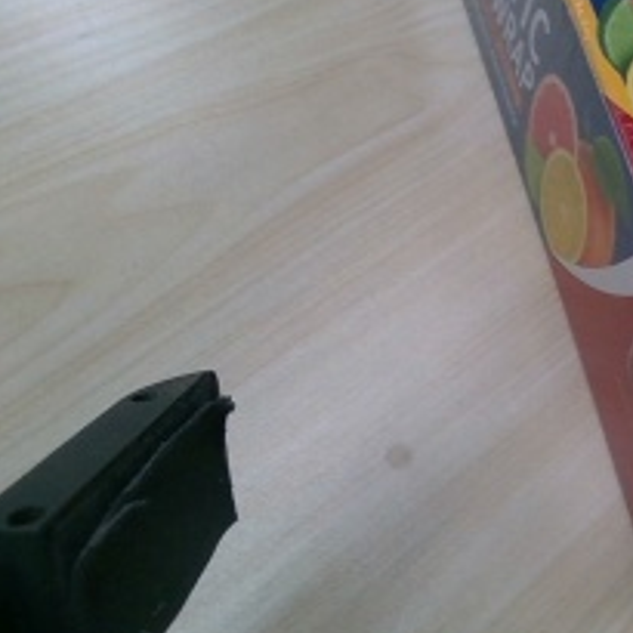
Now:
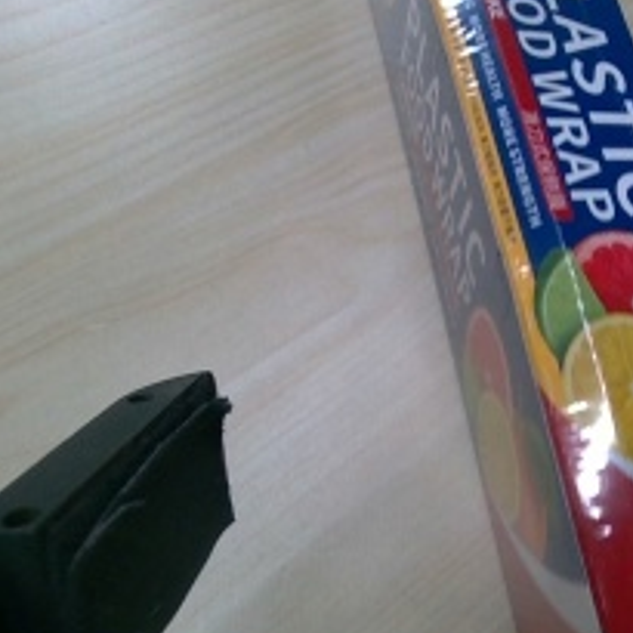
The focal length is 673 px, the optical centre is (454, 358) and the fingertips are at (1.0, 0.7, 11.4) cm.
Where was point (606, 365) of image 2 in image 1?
out of view
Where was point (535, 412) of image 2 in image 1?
[603, 123]
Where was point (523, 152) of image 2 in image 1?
out of view
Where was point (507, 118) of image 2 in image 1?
out of view
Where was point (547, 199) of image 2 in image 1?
out of view
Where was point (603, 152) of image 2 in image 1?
out of view
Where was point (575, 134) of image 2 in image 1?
out of view
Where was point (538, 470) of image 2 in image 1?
[606, 178]
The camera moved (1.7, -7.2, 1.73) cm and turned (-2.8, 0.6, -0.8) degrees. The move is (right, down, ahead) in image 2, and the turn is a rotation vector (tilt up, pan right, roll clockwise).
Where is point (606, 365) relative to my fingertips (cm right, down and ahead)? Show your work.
Match in image 1: out of view, so can't triangulate
Estimated depth ≈ 13.1 cm
Right of the camera = (x − centre x) × depth ÷ focal length = (606 − 454) × 13.1 ÷ 673 = 3.0 cm
Down from the camera = (y − centre y) × depth ÷ focal length = (365 − 358) × 13.1 ÷ 673 = 0.1 cm
Offset = (right, down, depth) − fingertips = (3.0, 0.1, 13.1) − (1.0, 0.7, 11.4) = (2.0, -0.6, 1.7) cm
Would closing now pinch that exact spot? no
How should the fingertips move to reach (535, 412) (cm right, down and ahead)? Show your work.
Match in image 1: (603, 123)
Lens distortion: small
With the camera's turn undone = (603, 123) rotated by (2.8, -0.6, 0.8) degrees = (602, 88)
Disparity in y = 88 − 412 = -324 px
Pixels from centre = 88 − 358 = -270 px
Depth = (focal length × move down − pixels from centre × move ahead) ÷ disparity = (673 × (-7.2) − (-270) × 1.73) ÷ (-324) = (-4845.6 − (-467.1)) ÷ (-324) = -4378.5 ÷ (-324) = 13.5 cm
Right of the camera = (x − centre x) × depth ÷ focal length = (535 − 454) × 13.5 ÷ 673 = 1.6 cm
Down from the camera = (y − centre y) × depth ÷ focal length = (412 − 358) × 13.5 ÷ 673 = 1.1 cm
Offset = (right, down, depth) − fingertips = (1.6, 1.1, 13.5) − (1.0, 0.7, 11.4) = (0.6, 0.4, 2.1) cm
Would closing now pinch that exact spot? no
